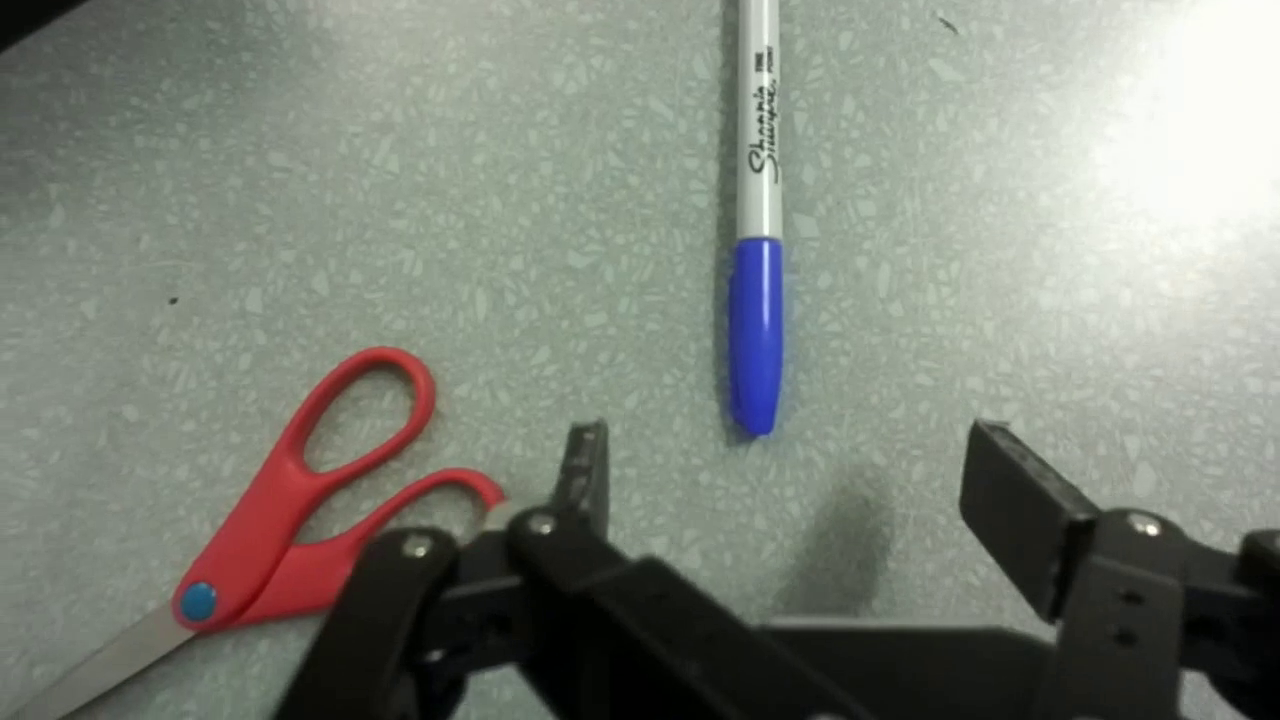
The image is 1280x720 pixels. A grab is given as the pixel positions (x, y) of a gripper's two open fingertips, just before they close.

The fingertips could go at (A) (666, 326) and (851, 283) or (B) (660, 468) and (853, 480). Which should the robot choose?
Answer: A

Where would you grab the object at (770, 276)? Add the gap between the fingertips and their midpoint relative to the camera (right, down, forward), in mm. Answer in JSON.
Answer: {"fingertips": [[689, 306], [822, 304]], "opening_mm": 35, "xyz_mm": [30, -15, 195]}

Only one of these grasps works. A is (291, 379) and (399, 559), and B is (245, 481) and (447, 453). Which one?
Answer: A

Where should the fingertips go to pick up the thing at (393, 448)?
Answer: [[232, 384], [424, 606]]

